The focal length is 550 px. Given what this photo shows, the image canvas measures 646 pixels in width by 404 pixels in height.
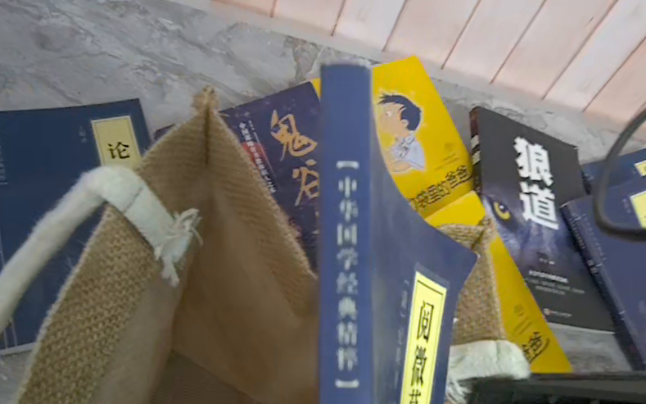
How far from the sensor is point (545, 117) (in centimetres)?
66.3

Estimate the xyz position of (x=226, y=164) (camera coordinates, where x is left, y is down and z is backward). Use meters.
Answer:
(0.038, -0.013, -0.225)

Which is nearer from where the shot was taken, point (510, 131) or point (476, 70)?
point (510, 131)

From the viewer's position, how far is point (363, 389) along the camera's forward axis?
0.077 meters

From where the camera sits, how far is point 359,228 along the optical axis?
0.280 feet

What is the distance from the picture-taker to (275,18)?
0.629 m

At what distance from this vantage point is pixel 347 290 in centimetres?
8.2

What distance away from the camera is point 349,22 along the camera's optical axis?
637 millimetres

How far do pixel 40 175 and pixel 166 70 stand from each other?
0.507 feet

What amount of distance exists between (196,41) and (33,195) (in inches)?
8.65

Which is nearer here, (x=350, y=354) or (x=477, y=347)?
(x=350, y=354)

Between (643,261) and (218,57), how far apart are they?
1.534ft

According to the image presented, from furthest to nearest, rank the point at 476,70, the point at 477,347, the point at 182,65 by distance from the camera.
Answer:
1. the point at 476,70
2. the point at 182,65
3. the point at 477,347

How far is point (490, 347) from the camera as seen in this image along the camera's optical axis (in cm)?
21.1

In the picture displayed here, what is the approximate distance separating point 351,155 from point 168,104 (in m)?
0.452

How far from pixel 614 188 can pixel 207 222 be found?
0.486m

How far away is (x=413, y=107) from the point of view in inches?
22.68

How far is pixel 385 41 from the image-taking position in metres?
0.654

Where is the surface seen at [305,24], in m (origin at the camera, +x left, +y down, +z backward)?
(0.017, -0.178, -0.637)

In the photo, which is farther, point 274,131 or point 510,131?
point 510,131

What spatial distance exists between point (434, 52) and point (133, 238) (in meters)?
0.540

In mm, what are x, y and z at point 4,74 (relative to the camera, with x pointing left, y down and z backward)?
(260, -95, -481)

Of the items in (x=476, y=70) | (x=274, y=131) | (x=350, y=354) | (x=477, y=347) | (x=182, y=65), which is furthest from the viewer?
(x=476, y=70)
